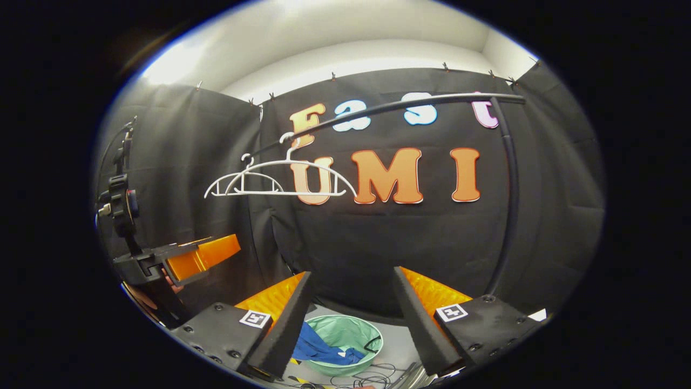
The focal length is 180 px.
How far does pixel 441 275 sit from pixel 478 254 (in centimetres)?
26.7

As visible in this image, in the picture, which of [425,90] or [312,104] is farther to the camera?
[312,104]

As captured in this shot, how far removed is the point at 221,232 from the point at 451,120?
62.48 inches

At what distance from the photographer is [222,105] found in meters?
0.86

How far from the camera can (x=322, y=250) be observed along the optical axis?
3.727ft

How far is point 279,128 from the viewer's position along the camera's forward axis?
1.11 m

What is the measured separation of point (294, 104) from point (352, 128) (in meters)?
0.55

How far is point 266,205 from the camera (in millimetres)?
1252

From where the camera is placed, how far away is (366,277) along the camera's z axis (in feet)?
3.37

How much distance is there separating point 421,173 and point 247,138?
4.042ft

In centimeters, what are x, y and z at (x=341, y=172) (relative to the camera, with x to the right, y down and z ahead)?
(-3.2, -16.9, 97.4)

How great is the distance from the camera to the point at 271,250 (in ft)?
4.05

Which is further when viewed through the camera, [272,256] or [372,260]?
[272,256]

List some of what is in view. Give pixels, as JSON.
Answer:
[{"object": "green laundry hamper", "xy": [353, 335]}, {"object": "stand", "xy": [119, 194]}]

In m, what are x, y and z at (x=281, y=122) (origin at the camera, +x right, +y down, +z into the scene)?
(-0.487, -0.643, 1.103)

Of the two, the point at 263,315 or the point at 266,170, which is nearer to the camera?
the point at 263,315

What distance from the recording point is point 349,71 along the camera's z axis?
934 millimetres

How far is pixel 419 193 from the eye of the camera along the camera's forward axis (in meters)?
0.82
